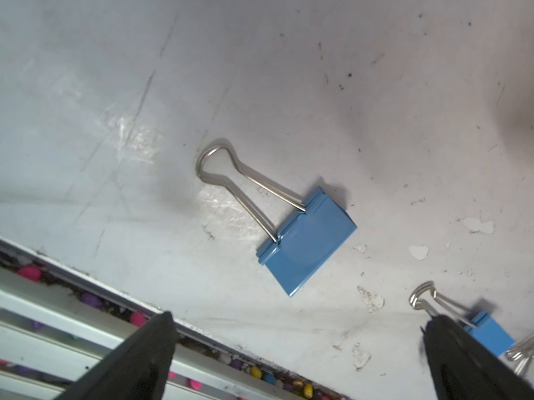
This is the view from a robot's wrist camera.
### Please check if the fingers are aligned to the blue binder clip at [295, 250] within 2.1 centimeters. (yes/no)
yes

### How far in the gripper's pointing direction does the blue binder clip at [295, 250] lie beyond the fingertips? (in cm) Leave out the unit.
5.0

